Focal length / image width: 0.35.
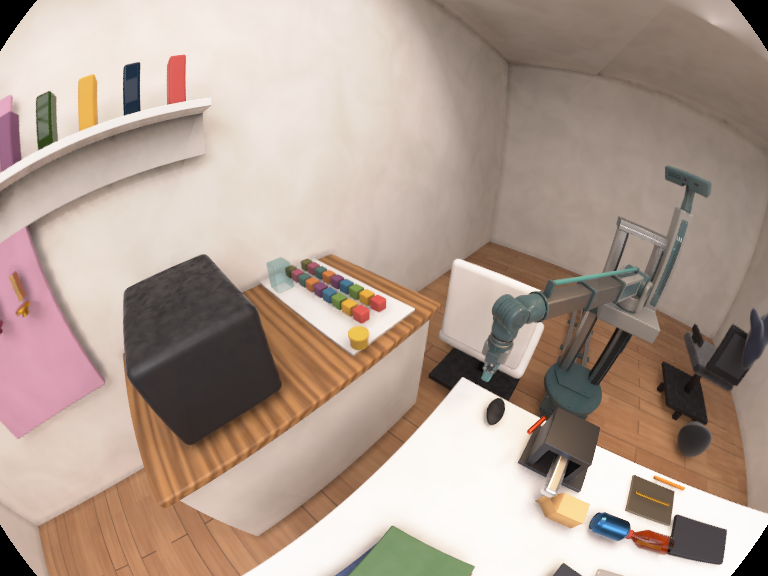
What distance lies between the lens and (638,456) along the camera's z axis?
0.980m

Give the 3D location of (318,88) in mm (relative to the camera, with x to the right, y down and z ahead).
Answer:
(-333, -1013, 1095)

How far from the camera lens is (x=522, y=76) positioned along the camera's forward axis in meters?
2.472

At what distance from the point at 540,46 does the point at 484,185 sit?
1885mm

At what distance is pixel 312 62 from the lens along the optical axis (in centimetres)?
99.3

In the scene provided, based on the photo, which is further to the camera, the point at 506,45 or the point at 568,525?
the point at 506,45

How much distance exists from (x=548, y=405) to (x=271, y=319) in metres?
1.621

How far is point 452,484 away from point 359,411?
0.570 metres

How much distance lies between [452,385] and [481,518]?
1107 millimetres

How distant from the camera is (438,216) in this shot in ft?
8.063

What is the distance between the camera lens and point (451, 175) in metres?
2.374

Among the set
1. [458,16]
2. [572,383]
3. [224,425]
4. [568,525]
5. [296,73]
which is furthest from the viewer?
[458,16]

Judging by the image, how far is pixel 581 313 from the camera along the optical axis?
2.314 metres

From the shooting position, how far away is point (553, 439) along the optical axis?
506 millimetres

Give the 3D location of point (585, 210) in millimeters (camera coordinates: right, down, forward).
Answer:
(2600, -1000, 2738)

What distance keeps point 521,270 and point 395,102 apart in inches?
99.72

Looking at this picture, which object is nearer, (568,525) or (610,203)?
(568,525)

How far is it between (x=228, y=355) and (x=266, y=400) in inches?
9.59

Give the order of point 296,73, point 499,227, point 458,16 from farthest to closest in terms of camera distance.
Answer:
1. point 499,227
2. point 458,16
3. point 296,73

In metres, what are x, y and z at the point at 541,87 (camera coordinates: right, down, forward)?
(2.014, -2.564, 2.393)

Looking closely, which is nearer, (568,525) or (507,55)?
(568,525)

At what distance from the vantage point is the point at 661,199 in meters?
1.920

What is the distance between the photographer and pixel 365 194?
165.8 cm
